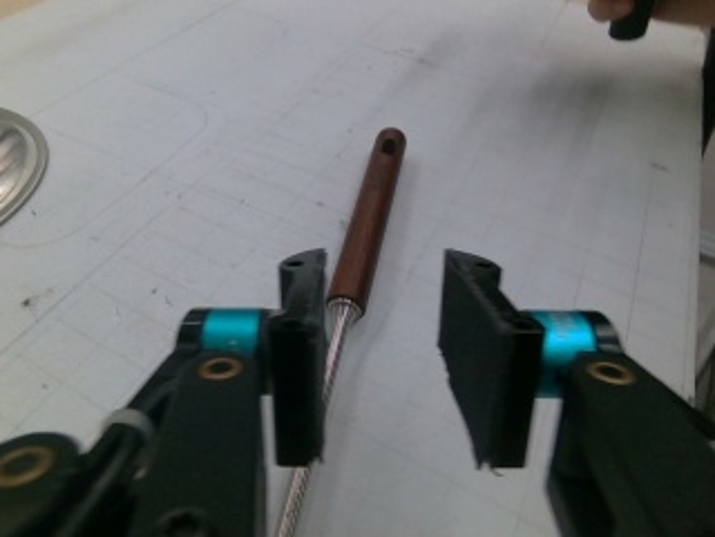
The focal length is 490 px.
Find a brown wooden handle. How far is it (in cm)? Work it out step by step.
Location: (367, 229)
Opposite edges: (353, 214), (388, 223)
Size in pixels = √((388 − 353)² + (223 − 214)²) = 36 px
Actual size ≈ 1.7 cm
Depth = focal length × actual size ÷ size in pixels = 490 × 1.7 ÷ 36 = 23.1 cm
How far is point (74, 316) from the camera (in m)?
0.203
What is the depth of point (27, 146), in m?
0.273
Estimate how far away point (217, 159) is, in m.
0.277
